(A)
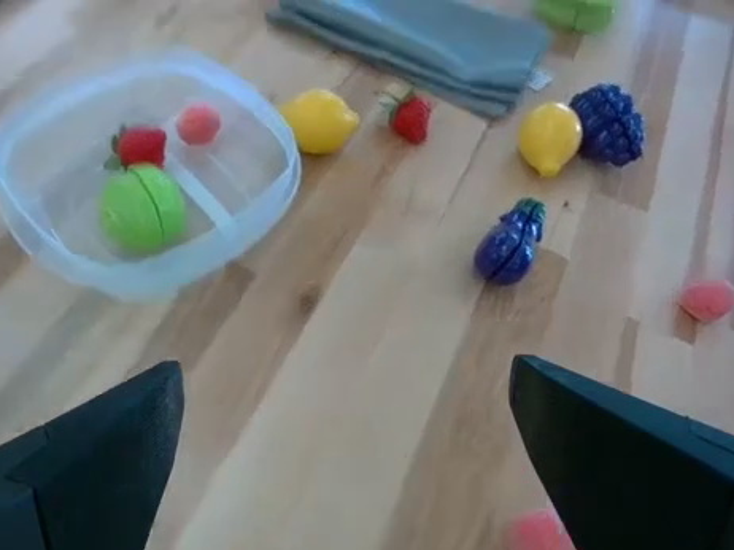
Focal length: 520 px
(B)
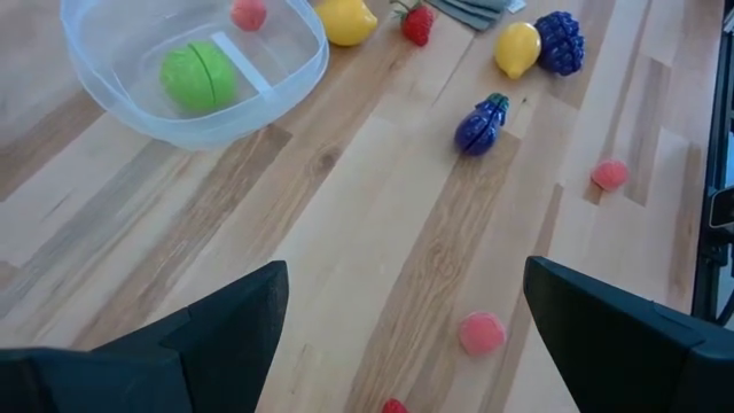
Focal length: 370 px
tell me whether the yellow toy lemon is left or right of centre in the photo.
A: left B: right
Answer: B
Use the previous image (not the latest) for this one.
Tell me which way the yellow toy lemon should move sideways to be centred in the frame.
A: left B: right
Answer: A
